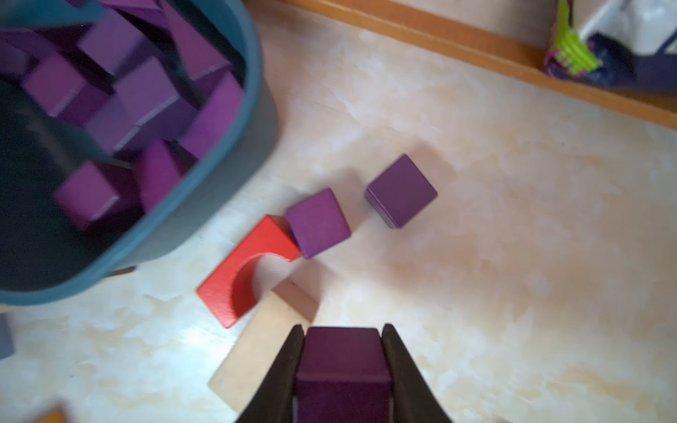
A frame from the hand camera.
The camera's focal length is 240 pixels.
1. In the picture, would the purple brick @ (316, 218) be moved right or left to get to the matte dark-purple cube @ (114, 43)?
left
2. For grasp planning: is the width of the purple brick @ (316, 218) more than 6 centimeters?
no
3. hey, in this photo is the purple cube @ (400, 191) on the left or right side of the matte dark-purple cube @ (114, 43)?
right
4. Toward the purple brick @ (316, 218) in the image: is the matte dark-purple cube @ (114, 43) moved up or down?
down
5. To get the purple cube @ (400, 191) onto the matte dark-purple cube @ (114, 43), is the required image direction down or up?
up
